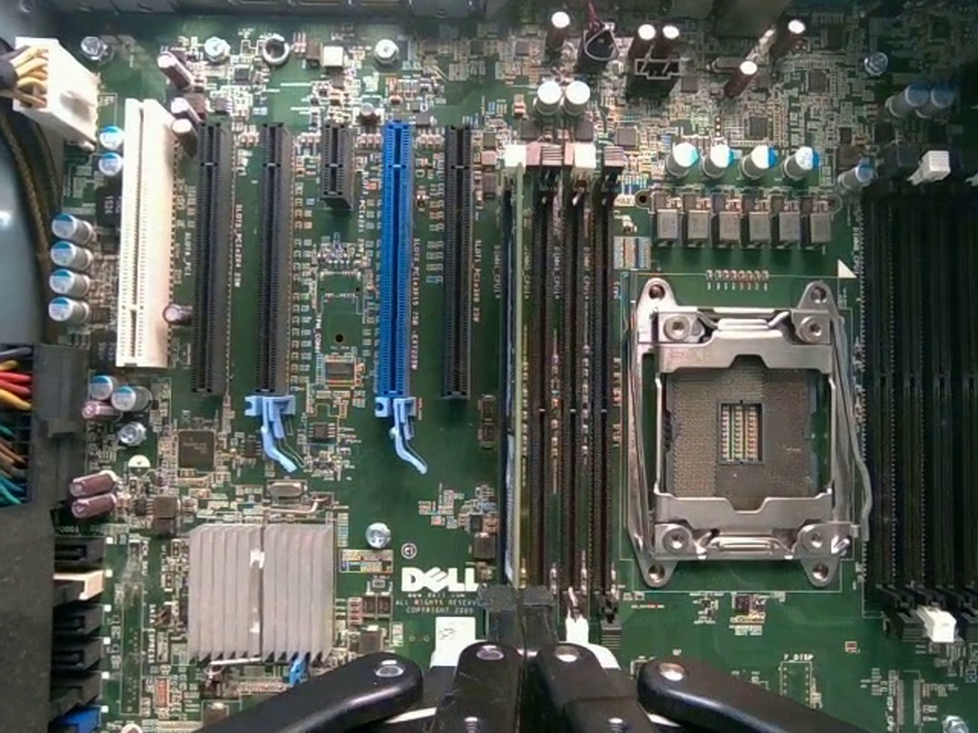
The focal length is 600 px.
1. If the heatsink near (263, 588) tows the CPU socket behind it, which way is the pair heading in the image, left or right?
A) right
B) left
B
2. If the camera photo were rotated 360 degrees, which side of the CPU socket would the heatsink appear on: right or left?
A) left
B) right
A
